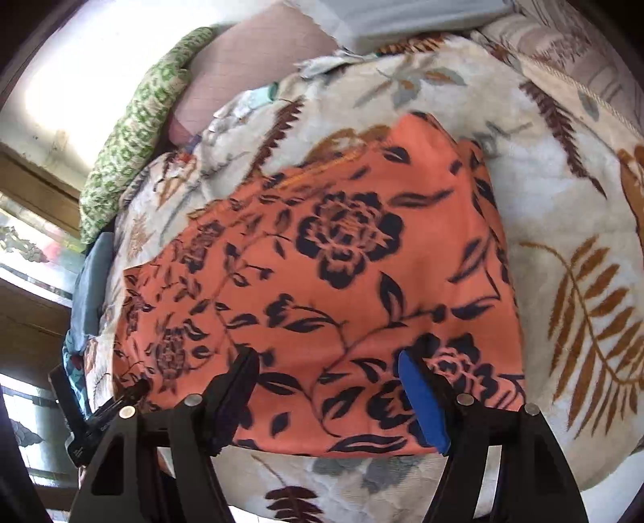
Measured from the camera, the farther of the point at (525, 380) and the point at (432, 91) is the point at (432, 91).
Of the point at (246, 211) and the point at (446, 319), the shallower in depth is the point at (446, 319).
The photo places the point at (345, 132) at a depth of 0.254 m.
